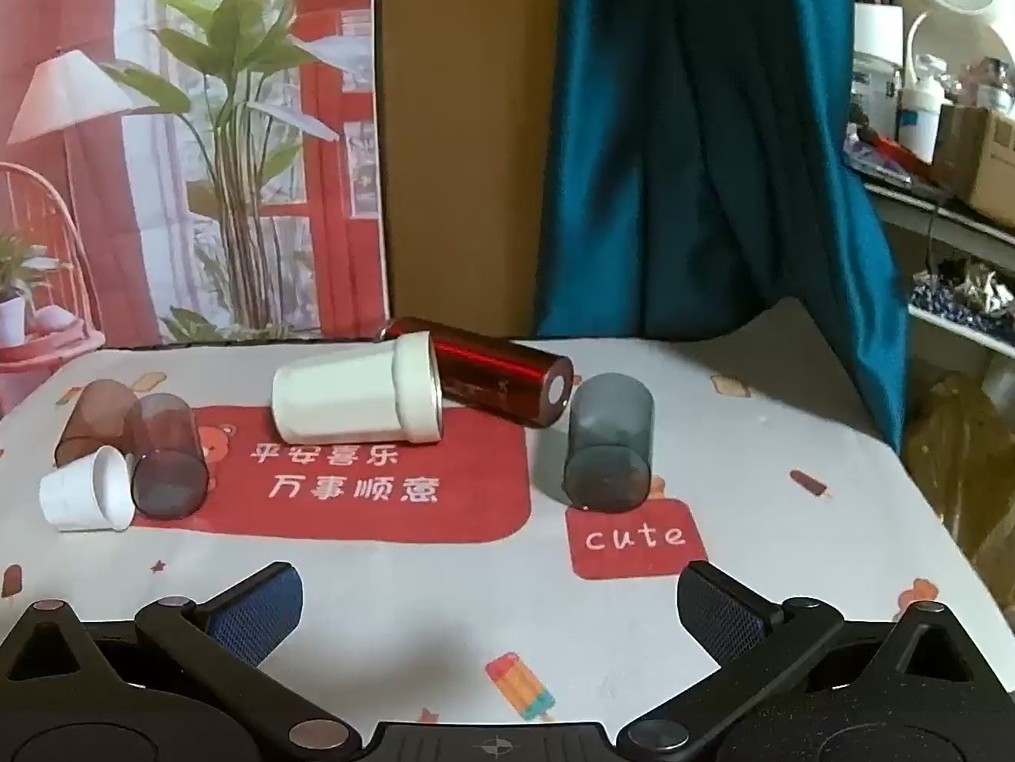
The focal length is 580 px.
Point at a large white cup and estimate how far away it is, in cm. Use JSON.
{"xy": [372, 393], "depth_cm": 43.8}
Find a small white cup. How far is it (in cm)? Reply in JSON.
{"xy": [85, 494], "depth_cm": 34.5}
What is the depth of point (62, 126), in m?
0.60
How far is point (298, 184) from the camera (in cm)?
75.1
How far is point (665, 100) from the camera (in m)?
0.47
